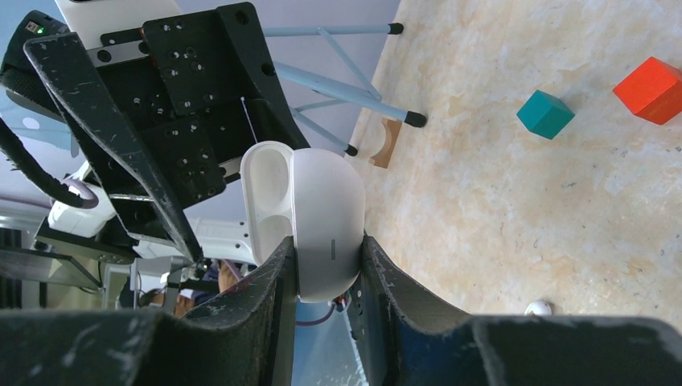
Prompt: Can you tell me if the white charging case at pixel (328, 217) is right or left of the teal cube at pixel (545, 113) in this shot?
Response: left

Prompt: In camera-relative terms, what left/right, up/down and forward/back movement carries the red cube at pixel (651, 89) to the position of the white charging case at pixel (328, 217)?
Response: left 181 mm; down 68 mm; back 78 mm

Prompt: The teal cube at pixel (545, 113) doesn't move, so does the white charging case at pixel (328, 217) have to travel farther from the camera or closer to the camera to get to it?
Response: farther

